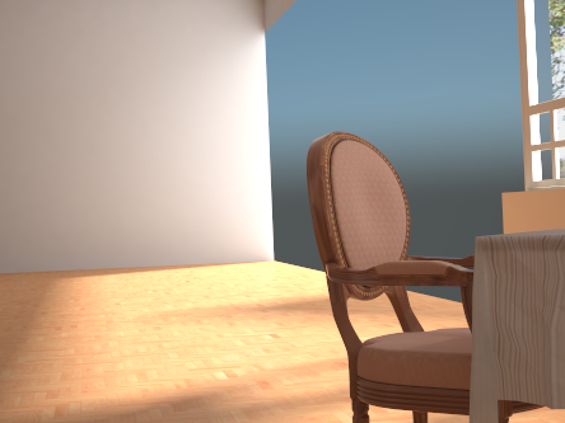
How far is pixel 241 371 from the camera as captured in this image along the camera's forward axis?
5.28 metres

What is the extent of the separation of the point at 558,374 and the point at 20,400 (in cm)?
310

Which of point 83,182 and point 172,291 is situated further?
point 83,182

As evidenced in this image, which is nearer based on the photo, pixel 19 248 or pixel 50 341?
pixel 50 341

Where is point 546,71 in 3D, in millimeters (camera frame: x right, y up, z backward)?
(1527, 812, -6573)

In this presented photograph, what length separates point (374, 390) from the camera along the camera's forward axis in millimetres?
2466

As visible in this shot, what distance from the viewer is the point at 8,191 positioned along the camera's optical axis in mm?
16388

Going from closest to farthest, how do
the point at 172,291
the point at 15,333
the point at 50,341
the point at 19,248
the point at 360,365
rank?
the point at 360,365
the point at 50,341
the point at 15,333
the point at 172,291
the point at 19,248

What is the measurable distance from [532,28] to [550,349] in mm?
5007

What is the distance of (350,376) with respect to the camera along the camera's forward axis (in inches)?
102

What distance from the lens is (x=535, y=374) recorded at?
81.4 inches

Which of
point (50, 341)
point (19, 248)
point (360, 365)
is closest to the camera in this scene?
point (360, 365)

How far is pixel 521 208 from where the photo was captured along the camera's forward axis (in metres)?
6.62

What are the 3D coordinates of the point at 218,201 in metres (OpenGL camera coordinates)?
(-0.97, 0.15, -16.91)

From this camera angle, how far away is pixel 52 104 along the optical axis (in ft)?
54.1

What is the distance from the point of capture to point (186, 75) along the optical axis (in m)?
16.8

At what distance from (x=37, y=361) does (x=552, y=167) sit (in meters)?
3.09

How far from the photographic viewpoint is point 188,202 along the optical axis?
16.8 m

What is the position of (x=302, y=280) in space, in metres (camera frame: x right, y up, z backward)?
(0.21, -0.73, -12.05)

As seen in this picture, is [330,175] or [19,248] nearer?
[330,175]

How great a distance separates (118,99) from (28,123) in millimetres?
1372

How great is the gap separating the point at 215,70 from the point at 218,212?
214cm

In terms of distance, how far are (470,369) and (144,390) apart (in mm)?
2705
